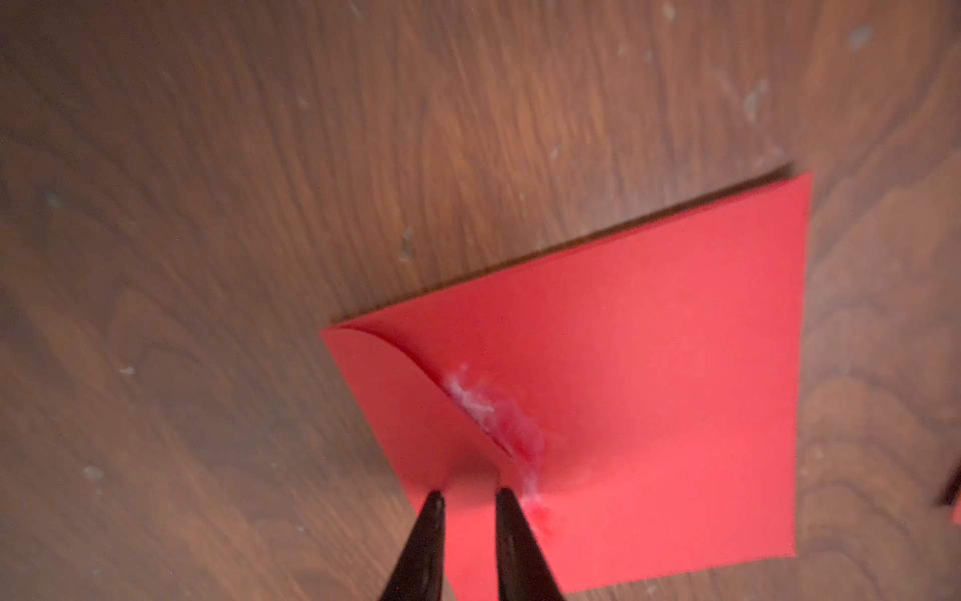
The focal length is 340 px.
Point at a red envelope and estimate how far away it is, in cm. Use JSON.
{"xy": [651, 363], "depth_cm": 8.6}
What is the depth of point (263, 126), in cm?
7.2
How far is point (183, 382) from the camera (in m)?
0.096
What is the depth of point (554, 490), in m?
0.101
